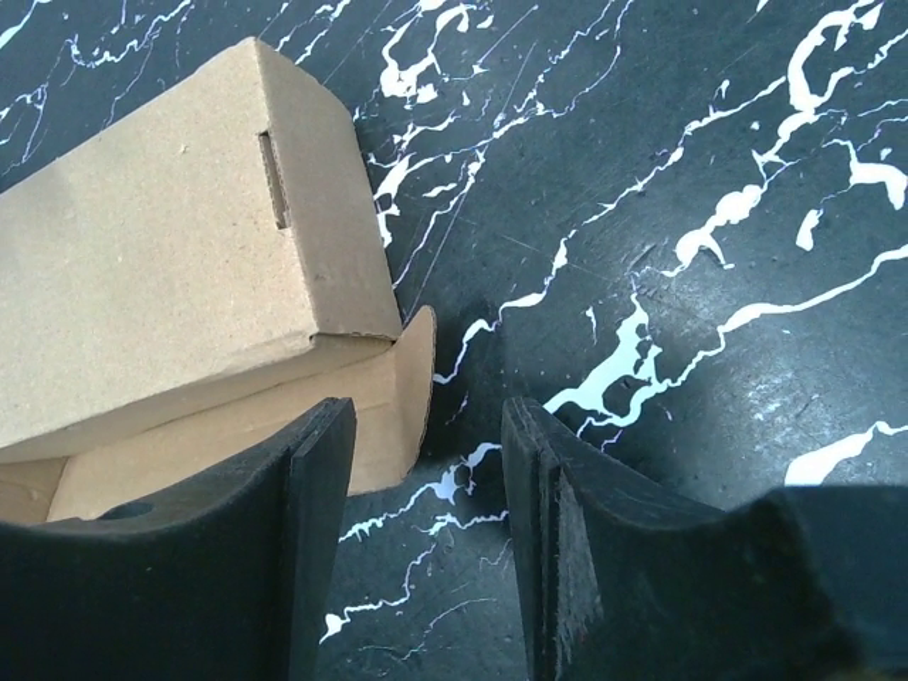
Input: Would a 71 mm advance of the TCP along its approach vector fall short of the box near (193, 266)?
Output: No.
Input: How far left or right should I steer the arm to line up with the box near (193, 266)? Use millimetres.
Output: left by 68
